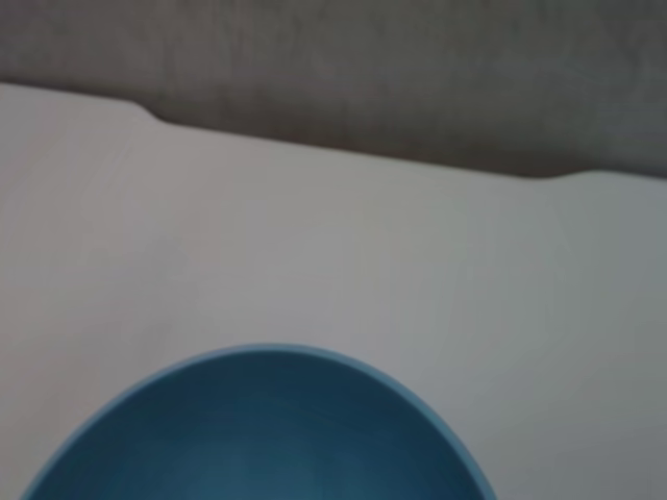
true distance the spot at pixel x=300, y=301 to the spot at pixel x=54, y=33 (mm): 355
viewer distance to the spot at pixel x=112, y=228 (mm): 455
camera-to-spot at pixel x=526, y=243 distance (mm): 434
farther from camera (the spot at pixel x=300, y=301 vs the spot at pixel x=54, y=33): spot at pixel x=54, y=33
